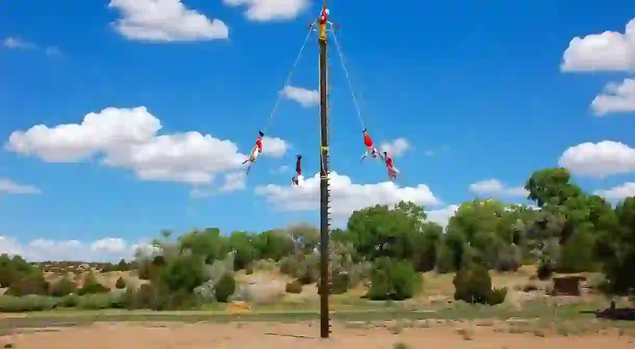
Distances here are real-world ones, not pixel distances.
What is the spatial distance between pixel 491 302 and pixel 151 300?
73.6 ft

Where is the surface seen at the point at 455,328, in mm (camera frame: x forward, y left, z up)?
(28484, -5024, -5622)

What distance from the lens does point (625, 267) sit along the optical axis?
40.8m

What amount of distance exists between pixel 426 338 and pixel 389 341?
5.67 feet

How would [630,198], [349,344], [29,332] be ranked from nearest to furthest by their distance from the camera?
[349,344] → [29,332] → [630,198]

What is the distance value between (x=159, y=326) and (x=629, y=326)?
1808 cm

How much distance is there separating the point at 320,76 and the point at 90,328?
13.0m

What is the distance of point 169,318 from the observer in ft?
124

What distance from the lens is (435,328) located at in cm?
2856

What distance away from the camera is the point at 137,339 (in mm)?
24375

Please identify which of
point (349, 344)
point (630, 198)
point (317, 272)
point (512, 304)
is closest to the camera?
point (349, 344)

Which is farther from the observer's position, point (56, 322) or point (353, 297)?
point (353, 297)

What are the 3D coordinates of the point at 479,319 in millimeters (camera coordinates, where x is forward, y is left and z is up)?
(34062, -7076, -6337)

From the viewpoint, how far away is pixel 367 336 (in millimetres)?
25109

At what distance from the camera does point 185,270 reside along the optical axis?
175ft

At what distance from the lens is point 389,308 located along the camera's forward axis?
46938mm

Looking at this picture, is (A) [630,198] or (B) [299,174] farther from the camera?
(A) [630,198]

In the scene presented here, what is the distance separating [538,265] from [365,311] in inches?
1479

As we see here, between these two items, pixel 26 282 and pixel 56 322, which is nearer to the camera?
pixel 56 322

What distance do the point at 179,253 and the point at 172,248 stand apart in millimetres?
3727

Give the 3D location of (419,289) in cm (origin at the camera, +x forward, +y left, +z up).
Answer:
(5988, -781, -886)

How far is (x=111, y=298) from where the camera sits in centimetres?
5384

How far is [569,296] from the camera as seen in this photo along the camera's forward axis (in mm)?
54875
